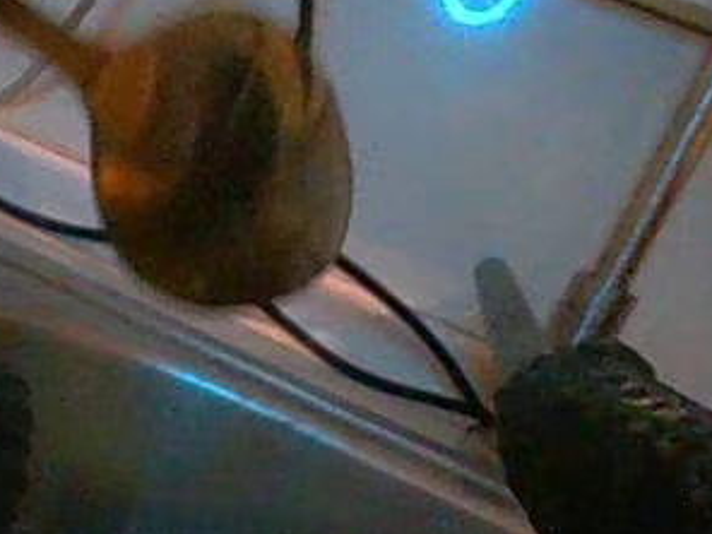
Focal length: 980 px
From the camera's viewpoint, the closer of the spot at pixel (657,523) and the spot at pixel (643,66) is the spot at pixel (657,523).
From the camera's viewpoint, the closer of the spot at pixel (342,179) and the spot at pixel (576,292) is the spot at pixel (342,179).
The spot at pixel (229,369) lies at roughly 0.408 m from the camera.
